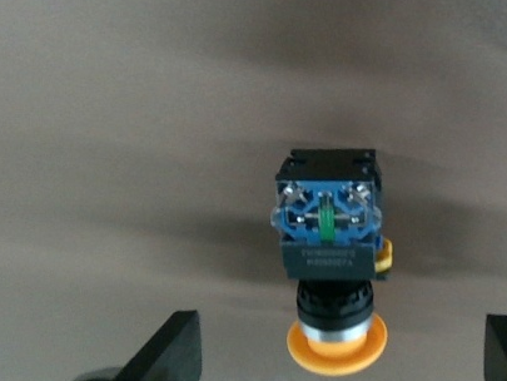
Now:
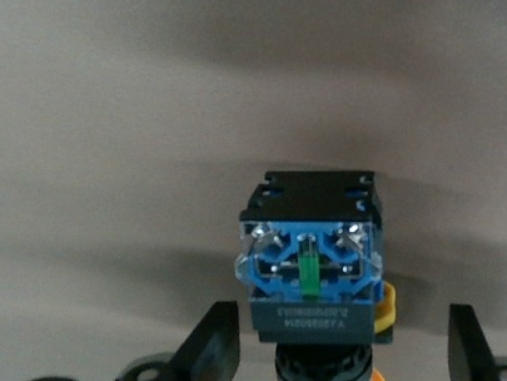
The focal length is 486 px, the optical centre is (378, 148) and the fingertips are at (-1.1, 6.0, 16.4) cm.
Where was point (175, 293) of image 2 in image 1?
[210, 251]
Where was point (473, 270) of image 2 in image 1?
[456, 229]
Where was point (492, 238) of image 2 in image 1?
[469, 204]
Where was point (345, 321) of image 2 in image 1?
[353, 260]
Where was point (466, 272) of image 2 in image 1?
[450, 231]
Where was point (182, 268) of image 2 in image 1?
[216, 230]
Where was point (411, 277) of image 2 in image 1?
[405, 234]
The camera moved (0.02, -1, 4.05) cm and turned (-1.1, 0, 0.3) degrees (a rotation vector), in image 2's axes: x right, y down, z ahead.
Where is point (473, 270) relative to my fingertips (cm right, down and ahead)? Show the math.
Match in image 1: (456, 229)
Lens distortion: small
Corrected for the turn = (456, 229) rotated by (1.1, 0, -0.3) degrees = (456, 219)
Parallax in y = 219 - 270 = -51 px
Pixels from centre = 219 - 148 = 71 px
Depth = (focal length × move down - pixels from centre × move ahead) / parallax = (486 × (-1) - 71 × 4.05) / (-51) = (-486 - 287.55) / (-51) = -773.55 / (-51) = 15.2 cm
Right of the camera = (x - centre x) × depth / focal length = (473 - 378) × 15.2 / 486 = 3.0 cm
Down from the camera = (y - centre y) × depth / focal length = (270 - 148) × 15.2 / 486 = 3.8 cm
From the fingertips = (right, down, depth) - fingertips = (3.0, 3.8, 15.2) - (-1.1, 6.0, 16.4) = (4.1, -2.2, -1.2) cm
Between the fingers? no
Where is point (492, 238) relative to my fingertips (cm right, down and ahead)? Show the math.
Match in image 1: (469, 204)
Lens distortion: small
Corrected for the turn = (469, 204) rotated by (1.1, 0, -0.3) degrees = (469, 194)
Parallax in y = 194 - 238 = -44 px
Pixels from centre = 194 - 148 = 46 px
Depth = (focal length × move down - pixels from centre × move ahead) / parallax = (486 × (-1) - 46 × 4.05) / (-44) = (-486 - 186.3) / (-44) = -672.3 / (-44) = 15.3 cm
Right of the camera = (x - centre x) × depth / focal length = (492 - 378) × 15.3 / 486 = 3.6 cm
Down from the camera = (y - centre y) × depth / focal length = (238 - 148) × 15.3 / 486 = 2.8 cm
From the fingertips = (right, down, depth) - fingertips = (3.6, 2.8, 15.3) - (-1.1, 6.0, 16.4) = (4.7, -3.2, -1.1) cm
Between the fingers? no
